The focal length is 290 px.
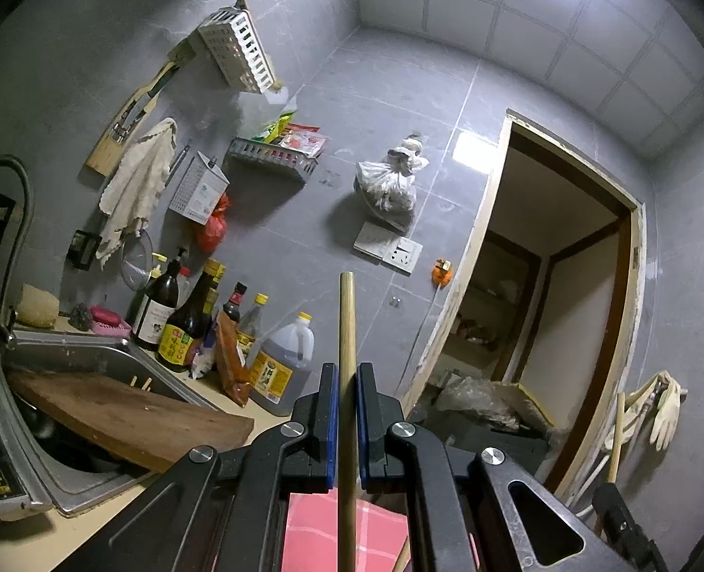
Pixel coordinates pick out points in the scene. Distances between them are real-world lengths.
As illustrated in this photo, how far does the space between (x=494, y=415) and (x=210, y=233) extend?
1312 millimetres

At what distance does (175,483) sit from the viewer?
0.160ft

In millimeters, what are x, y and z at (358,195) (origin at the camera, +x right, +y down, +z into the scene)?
(20, -257, 812)

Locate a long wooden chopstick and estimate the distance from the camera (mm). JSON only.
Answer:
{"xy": [346, 319], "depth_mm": 141}

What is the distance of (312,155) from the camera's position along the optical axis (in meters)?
0.774

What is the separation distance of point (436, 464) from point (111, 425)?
14.19 inches

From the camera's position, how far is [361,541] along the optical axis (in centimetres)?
27.4

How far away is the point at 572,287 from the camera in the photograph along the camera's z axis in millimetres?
1431

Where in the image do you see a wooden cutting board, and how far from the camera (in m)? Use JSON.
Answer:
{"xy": [127, 414], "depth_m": 0.278}

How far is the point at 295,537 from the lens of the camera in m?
0.247

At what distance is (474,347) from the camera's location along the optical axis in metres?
1.972

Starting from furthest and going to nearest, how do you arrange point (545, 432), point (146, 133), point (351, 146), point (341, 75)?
point (545, 432), point (341, 75), point (351, 146), point (146, 133)

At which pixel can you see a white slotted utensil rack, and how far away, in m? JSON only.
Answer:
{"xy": [237, 57], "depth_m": 0.481}

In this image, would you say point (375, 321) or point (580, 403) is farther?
point (580, 403)

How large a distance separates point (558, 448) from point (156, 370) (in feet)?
4.925

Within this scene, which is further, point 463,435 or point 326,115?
point 463,435

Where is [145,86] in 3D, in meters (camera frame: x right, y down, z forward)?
(-0.414, -0.415, 0.380)

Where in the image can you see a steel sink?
[79, 352]

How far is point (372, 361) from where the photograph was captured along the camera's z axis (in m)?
0.732

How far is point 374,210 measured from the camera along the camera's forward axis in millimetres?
740

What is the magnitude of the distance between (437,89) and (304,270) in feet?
2.734
